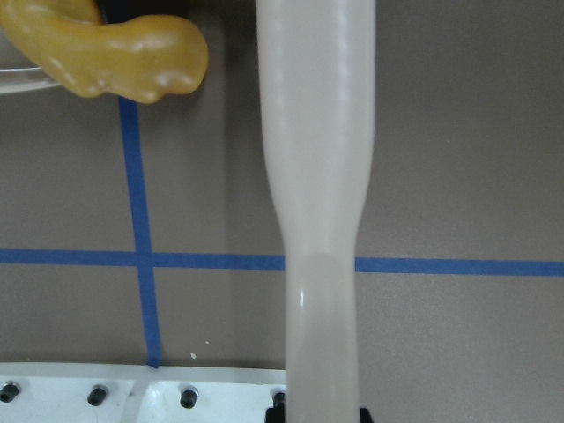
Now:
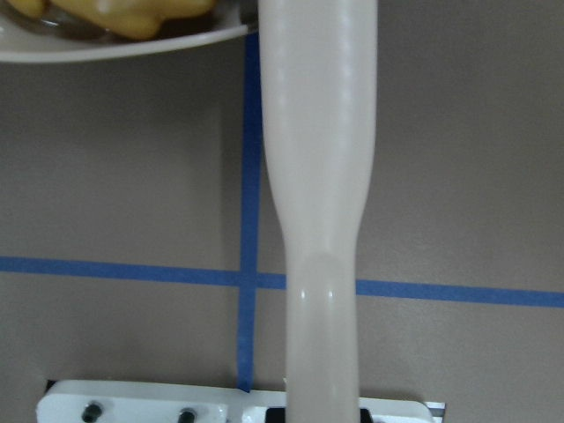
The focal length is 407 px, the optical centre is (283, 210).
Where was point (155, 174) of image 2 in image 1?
[44, 162]
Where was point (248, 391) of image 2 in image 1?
[156, 367]
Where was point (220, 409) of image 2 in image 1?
[129, 384]
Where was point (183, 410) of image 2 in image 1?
[95, 386]
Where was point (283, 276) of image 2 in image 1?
[177, 255]
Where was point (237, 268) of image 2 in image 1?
[133, 249]
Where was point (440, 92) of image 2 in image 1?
hidden
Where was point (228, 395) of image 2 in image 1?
[137, 371]
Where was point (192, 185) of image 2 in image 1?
[80, 171]
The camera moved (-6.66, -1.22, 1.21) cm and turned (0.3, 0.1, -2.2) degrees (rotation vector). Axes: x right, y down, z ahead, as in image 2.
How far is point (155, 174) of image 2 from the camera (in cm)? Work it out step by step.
Match in image 1: (44, 162)
Lens distortion: small
With the camera's turn undone = (44, 162) rotated by (-0.3, -0.1, 2.2) degrees = (45, 155)
Disparity in x = 45 - 155 = -110 px
Pixels from centre = 45 - 283 = -238 px
Depth = (focal length * move right - pixels from centre * move ahead) / disparity = (407 * (-6.66) - (-238) * 1.21) / (-110) = (-2710.62 - (-287.98)) / (-110) = -2422.64 / (-110) = 22.0 cm
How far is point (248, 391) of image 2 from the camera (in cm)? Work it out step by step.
Match in image 1: (156, 367)
Lens distortion: small
With the camera's turn undone = (156, 367) rotated by (-0.3, -0.1, 2.2) degrees = (149, 365)
Disparity in x = 149 - 248 = -99 px
Pixels from centre = 149 - 283 = -134 px
Depth = (focal length * move right - pixels from centre * move ahead) / disparity = (407 * (-6.66) - (-134) * 1.21) / (-99) = (-2710.62 - (-162.14)) / (-99) = -2548.48 / (-99) = 25.7 cm
